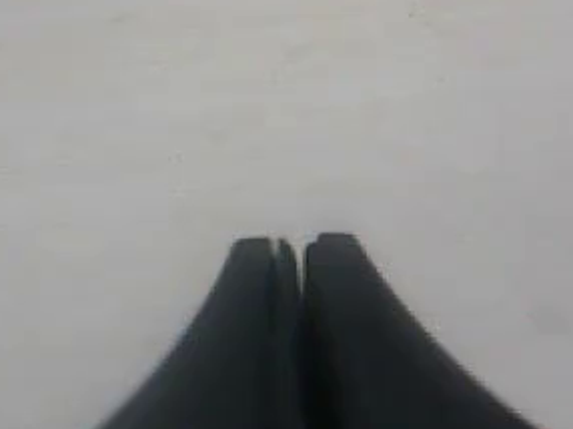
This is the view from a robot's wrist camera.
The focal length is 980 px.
the surface at (417, 403) depth: 3.1in
more remote of the surface at (323, 325) and the surface at (383, 197): the surface at (383, 197)
larger camera distance the surface at (497, 121) or the surface at (347, 331): the surface at (497, 121)
range the surface at (417, 403) to the surface at (383, 197): 14.4in
